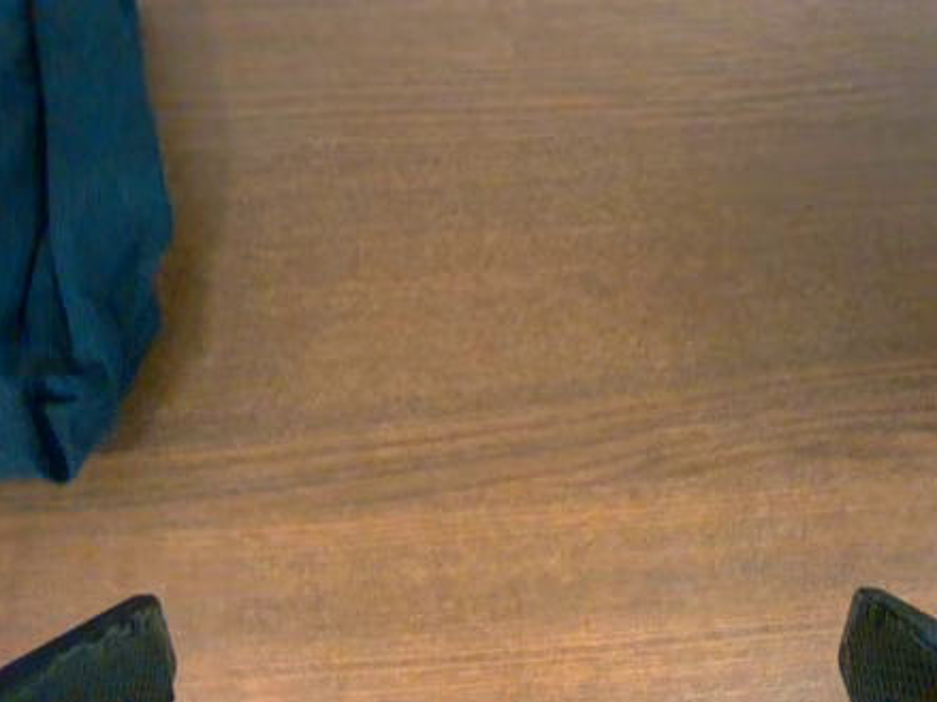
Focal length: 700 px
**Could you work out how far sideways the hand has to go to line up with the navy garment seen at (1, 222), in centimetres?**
19.6 cm to the left to line up with the navy garment seen at (1, 222).

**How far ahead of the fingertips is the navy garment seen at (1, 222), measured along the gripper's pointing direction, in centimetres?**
Around 19.2 cm forward.

